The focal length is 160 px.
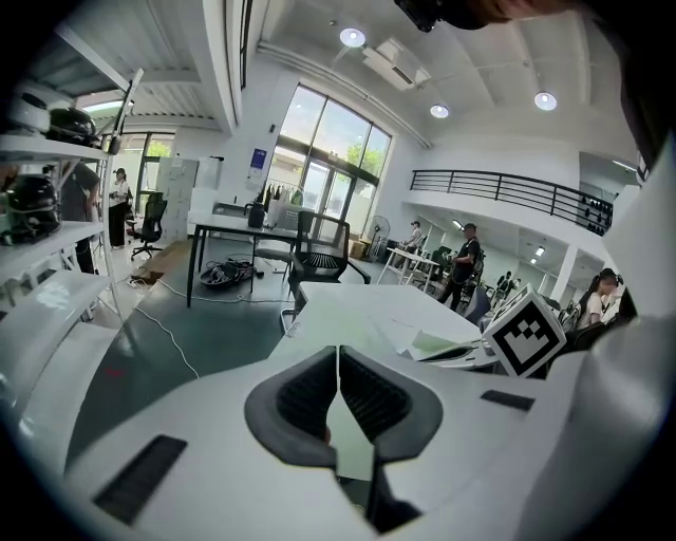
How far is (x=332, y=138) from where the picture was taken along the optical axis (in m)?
4.105

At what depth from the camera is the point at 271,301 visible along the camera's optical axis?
1732mm

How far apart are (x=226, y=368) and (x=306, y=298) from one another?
94.5 cm

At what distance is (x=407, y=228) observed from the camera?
6.365m

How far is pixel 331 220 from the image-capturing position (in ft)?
4.709

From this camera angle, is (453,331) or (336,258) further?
(336,258)

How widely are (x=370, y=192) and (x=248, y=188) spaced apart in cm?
402.2

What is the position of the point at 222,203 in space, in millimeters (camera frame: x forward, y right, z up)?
(3098, -2655, 1462)

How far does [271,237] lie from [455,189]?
5668 millimetres

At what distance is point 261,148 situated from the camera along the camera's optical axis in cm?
321.1

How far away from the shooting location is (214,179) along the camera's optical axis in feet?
9.141

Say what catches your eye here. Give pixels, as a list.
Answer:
- green sheet [354, 453]

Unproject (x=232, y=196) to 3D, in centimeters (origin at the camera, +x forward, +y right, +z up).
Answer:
(333.0, -255.2, 172.9)

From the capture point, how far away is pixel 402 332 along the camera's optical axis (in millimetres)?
471

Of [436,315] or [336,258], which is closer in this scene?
[436,315]

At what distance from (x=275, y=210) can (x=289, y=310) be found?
1.049m

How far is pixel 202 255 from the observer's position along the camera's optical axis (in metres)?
1.660

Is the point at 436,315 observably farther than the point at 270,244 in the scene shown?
No
